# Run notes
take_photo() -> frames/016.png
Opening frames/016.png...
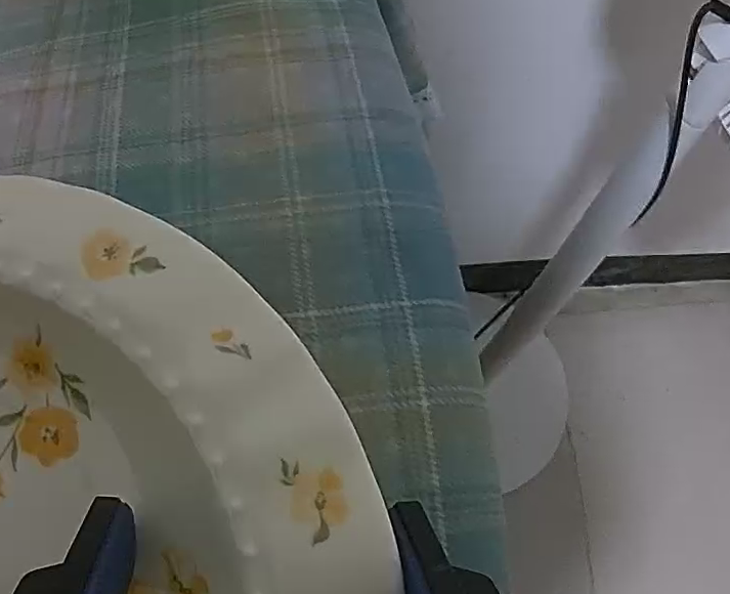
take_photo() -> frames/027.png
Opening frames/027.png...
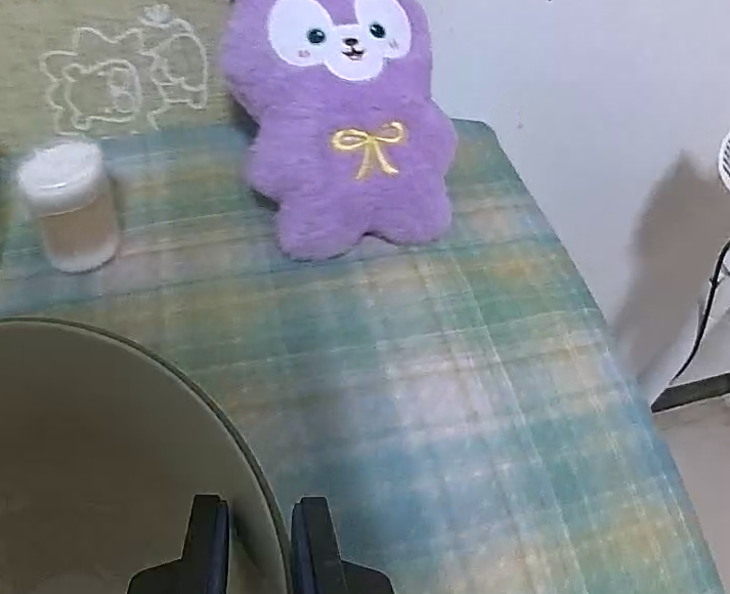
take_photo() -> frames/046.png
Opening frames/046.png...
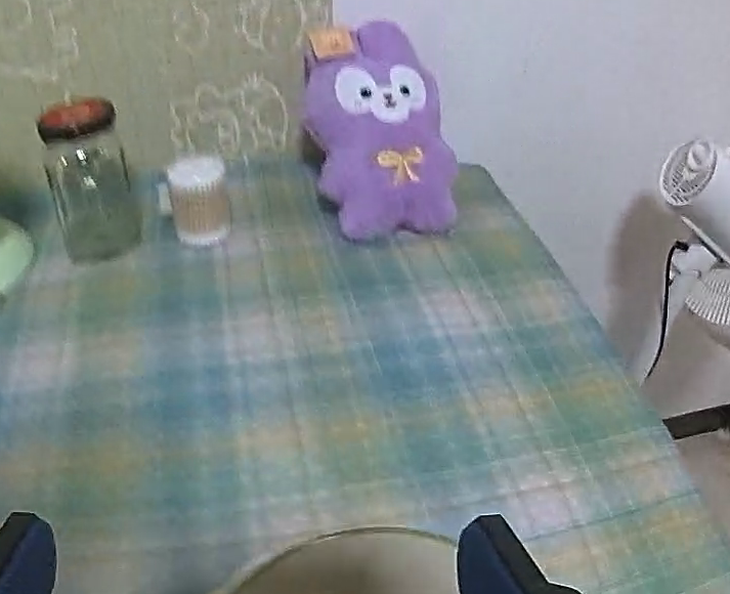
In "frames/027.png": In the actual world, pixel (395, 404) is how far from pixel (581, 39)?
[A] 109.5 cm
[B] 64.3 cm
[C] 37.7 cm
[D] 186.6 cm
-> C
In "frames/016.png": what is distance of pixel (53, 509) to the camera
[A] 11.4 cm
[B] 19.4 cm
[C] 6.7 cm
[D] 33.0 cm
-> A
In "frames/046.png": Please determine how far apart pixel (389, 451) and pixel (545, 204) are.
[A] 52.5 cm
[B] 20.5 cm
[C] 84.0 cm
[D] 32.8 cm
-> A
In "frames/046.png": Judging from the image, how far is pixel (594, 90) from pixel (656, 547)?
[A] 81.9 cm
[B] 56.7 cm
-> B
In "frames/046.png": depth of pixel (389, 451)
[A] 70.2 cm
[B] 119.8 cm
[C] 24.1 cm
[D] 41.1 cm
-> D
